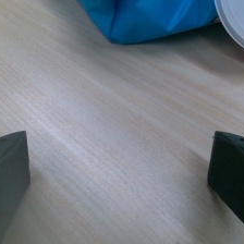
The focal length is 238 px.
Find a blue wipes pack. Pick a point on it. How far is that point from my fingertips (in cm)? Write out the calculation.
Where the fingertips would meet: at (116, 144), depth ≈ 11.2 cm
Blue wipes pack: at (145, 17), depth ≈ 12.1 cm
Ahead = object depth - fingertip depth = 12.1 - 11.2 = 0.9 cm
Right of the fingertips ≈ 1.6 cm
Down from the fingertips ≈ -6.5 cm
Straight-line distance = √(ahead² + right² + down²) = √(0.9² + 1.6² + (-6.5)²) = 6.8 cm
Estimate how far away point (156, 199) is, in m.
0.099
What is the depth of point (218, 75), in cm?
13.1
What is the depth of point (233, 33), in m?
0.116
